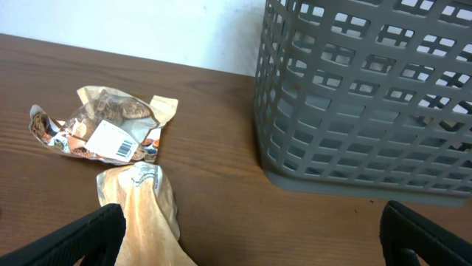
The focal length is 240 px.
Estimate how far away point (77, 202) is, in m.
0.249
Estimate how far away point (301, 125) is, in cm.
24.2
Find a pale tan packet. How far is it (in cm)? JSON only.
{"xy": [133, 185], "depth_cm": 21.8}
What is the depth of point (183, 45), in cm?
56.6
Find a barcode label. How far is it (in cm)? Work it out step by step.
Location: (112, 143)
Edge pixels: (93, 133), (132, 155)
Size in pixels = √((132 - 93)² + (155 - 133)²) = 45 px
Real size ≈ 4.9 cm
Distance = focal length × real size / size in pixels = 240 × 4.9 / 45 = 26.1 cm
